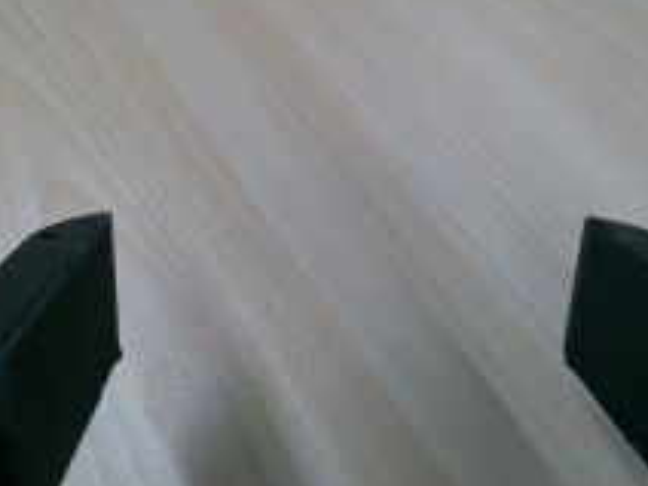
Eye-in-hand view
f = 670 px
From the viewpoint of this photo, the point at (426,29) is 16.2 cm away.
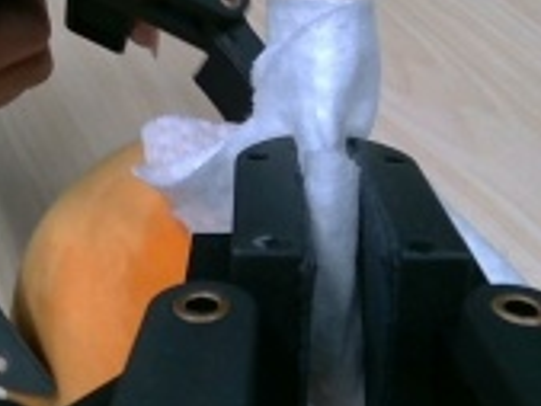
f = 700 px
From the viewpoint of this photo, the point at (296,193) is 8.5 cm away.
